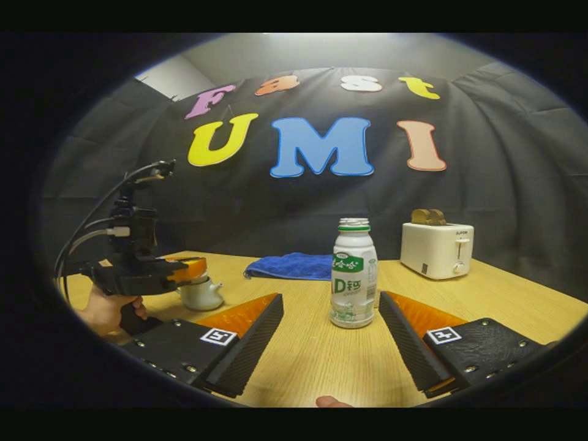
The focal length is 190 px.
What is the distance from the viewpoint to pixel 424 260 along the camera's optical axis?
367 millimetres

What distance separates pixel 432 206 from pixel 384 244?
0.826 feet

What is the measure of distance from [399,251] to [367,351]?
49.5 centimetres

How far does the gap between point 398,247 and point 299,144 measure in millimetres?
541

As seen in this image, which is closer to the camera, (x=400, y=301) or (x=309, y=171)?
(x=400, y=301)

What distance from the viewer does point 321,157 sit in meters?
0.60

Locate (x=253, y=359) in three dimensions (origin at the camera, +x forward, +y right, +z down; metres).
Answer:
(0.071, -0.027, 0.086)

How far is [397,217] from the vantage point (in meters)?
0.56

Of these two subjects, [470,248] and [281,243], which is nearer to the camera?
[470,248]

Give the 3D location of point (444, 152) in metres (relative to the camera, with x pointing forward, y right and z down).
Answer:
(0.489, 0.579, -0.333)

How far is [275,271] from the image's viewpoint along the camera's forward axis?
18.23 inches

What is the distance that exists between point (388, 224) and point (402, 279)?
24.9 cm

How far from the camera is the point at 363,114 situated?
55.3cm

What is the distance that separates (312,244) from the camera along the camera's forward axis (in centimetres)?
63.0

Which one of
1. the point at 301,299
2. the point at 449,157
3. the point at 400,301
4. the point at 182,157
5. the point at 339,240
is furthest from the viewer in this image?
the point at 182,157

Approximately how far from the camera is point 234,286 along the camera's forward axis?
1.287ft

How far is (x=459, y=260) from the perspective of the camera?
304mm
